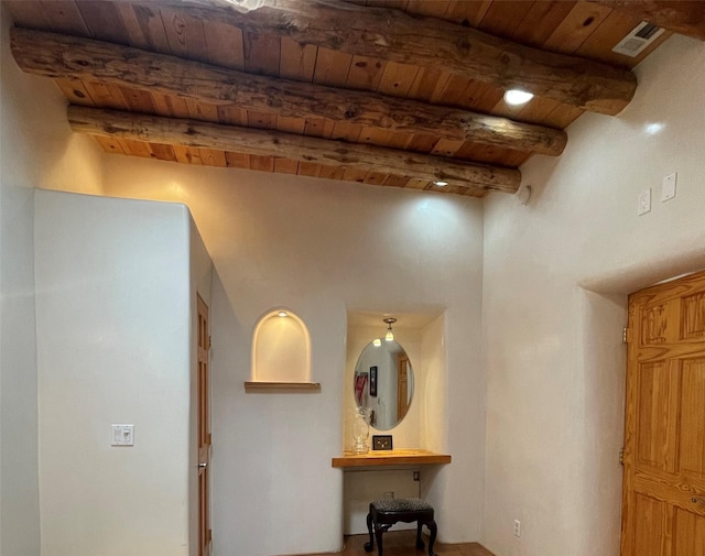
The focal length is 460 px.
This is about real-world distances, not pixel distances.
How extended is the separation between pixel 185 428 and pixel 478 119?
94.9 inches

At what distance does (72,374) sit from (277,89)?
1.80 m

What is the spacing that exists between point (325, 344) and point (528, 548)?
6.57ft

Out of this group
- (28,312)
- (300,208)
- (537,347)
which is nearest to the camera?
(28,312)

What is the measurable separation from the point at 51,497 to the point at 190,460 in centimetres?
65

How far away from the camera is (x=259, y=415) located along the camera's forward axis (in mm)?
3531

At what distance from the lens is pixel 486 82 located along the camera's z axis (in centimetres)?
219

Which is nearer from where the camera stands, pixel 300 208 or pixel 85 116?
pixel 85 116

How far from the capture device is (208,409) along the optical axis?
3.35 meters

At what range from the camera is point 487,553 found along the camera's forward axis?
3.59m

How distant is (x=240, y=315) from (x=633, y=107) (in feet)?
9.39

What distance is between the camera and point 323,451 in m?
3.60

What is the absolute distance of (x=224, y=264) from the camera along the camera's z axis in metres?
3.57

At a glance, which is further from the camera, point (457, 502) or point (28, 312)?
point (457, 502)

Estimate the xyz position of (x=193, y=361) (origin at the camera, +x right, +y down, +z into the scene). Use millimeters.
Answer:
(-885, 465, 2557)

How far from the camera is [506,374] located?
3.55 meters

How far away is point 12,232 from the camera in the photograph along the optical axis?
2090mm

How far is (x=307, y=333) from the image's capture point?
3.69m

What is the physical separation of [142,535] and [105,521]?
196 mm

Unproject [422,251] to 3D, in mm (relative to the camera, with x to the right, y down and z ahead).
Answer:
(601, -227, 3949)

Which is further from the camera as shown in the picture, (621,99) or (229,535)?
(229,535)

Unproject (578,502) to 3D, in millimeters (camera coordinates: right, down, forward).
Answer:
(1303, 1294, 2648)

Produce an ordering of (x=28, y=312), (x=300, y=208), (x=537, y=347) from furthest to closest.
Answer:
(x=300, y=208) → (x=537, y=347) → (x=28, y=312)
